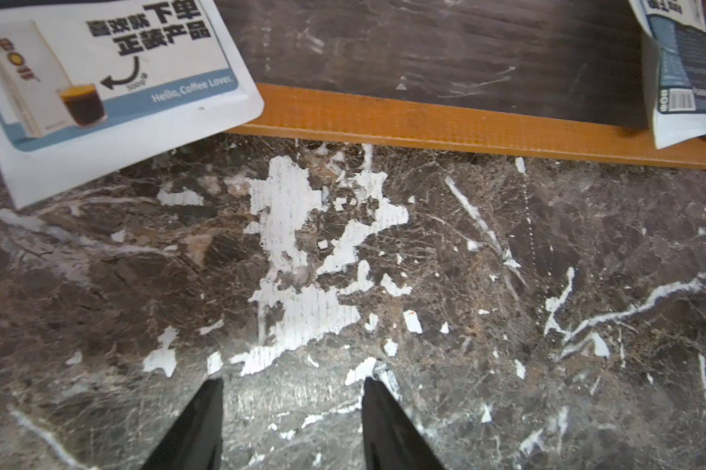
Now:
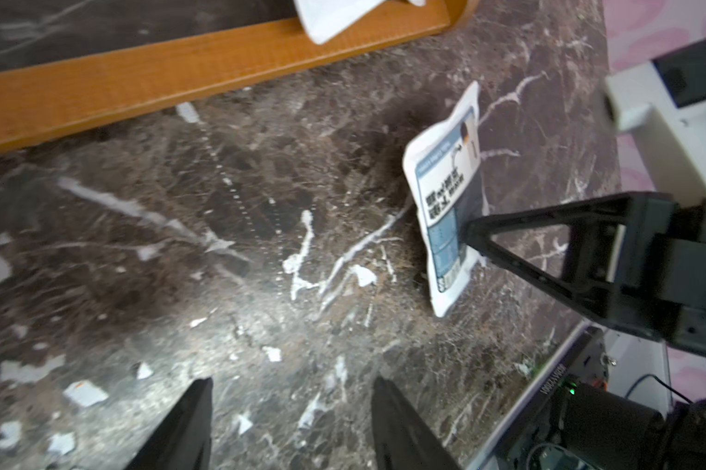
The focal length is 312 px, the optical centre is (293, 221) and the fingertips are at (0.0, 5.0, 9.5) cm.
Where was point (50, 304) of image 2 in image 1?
[416, 251]
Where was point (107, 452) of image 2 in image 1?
[408, 372]
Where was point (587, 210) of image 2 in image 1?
out of view
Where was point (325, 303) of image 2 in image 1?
[565, 351]
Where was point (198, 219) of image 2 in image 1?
[505, 238]
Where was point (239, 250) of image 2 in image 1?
[522, 274]
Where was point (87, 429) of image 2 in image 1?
[405, 347]
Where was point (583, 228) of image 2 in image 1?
out of view
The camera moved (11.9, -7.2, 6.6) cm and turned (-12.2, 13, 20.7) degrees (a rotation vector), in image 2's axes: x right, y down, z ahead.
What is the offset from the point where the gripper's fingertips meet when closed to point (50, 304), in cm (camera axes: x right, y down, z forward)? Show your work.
In image 1: (416, 251)
Lens distortion: small
Corrected for the turn = (416, 251) rotated by (12.2, -13, -20.7) degrees = (333, 154)
Parallax in x = 333 - 50 = 283 px
Pixels from centre = 333 - 293 = 40 px
Depth = (focal length * move right - pixels from centre * move ahead) / parallax = (312 * 11.9 - 40 * 6.6) / 283 = (3712.8 - 264) / 283 = 3448.8 / 283 = 12.2 cm
Right of the camera = (x - centre x) * depth / focal length = (50 - 293) * 12.2 / 312 = -9.5 cm
Down from the camera = (y - centre y) * depth / focal length = (304 - 221) * 12.2 / 312 = 3.2 cm
From the fingertips = (right, down, depth) - fingertips = (-9.5, 3.2, 12.2) - (0.0, 5.0, 9.5) = (-9.5, -1.8, 2.7) cm
Would the fingertips close on that exact spot? no
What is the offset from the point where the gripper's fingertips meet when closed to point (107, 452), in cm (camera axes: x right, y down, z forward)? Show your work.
In image 1: (408, 372)
Lens distortion: small
Corrected for the turn = (408, 372) rotated by (12.2, -13, -20.7) degrees = (358, 260)
Parallax in x = 358 - 107 = 251 px
Pixels from centre = 358 - 293 = 65 px
Depth = (focal length * move right - pixels from centre * move ahead) / parallax = (312 * 11.9 - 65 * 6.6) / 251 = (3712.8 - 429) / 251 = 3283.8 / 251 = 13.1 cm
Right of the camera ≈ -7.8 cm
Down from the camera ≈ 9.1 cm
From the fingertips = (right, down, depth) - fingertips = (-7.8, 9.1, 13.1) - (0.0, 5.0, 9.5) = (-7.8, 4.1, 3.6) cm
Would the fingertips close on that exact spot? no
